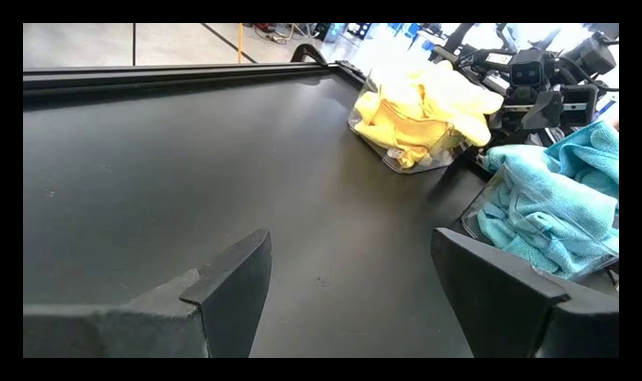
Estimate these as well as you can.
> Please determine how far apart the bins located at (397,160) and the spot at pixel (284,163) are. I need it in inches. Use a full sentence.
The actual distance between the bins located at (397,160) and the spot at pixel (284,163) is close to 8.3 inches.
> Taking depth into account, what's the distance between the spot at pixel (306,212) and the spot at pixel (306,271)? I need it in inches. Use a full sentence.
The real-world distance between the spot at pixel (306,212) and the spot at pixel (306,271) is approximately 3.0 inches.
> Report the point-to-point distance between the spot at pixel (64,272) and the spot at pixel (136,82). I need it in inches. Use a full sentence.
The distance separating the spot at pixel (64,272) and the spot at pixel (136,82) is roughly 10.5 inches.
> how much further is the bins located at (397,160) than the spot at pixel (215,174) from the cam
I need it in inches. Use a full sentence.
The bins located at (397,160) sits deeper in the scene than the spot at pixel (215,174), by 7.6 inches.
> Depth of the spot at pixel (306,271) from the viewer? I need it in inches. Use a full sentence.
The distance from the camera to the spot at pixel (306,271) is 10.4 inches.
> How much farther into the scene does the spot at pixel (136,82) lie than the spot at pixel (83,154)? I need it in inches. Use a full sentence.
Relative to the spot at pixel (83,154), the spot at pixel (136,82) is further back by 4.4 inches.
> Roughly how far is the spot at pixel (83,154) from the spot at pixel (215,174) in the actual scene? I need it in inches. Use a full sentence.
The spot at pixel (83,154) and the spot at pixel (215,174) sit about 4.2 inches from each other.
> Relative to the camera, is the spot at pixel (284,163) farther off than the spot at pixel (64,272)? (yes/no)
Yes
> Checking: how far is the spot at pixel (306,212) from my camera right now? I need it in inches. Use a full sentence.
In this image, the depth of the spot at pixel (306,212) is roughly 12.7 inches.
